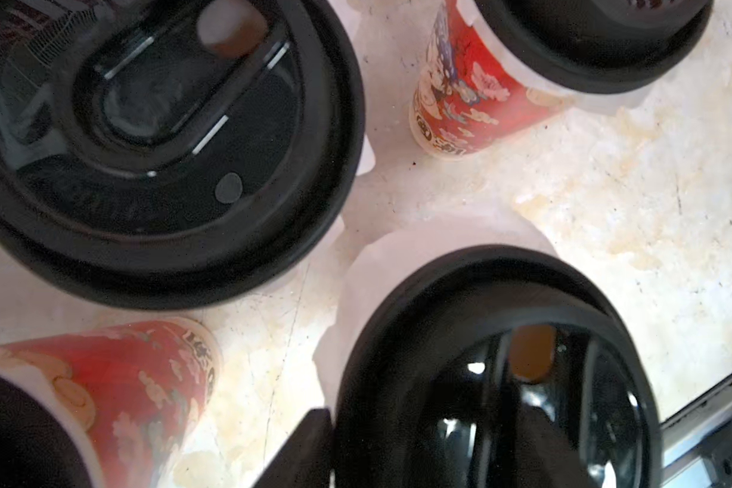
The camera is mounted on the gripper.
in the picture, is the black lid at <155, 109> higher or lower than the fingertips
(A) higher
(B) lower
(A)
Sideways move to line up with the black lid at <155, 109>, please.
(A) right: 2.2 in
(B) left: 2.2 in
(B)
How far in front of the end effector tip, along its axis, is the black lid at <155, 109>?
0.9 in
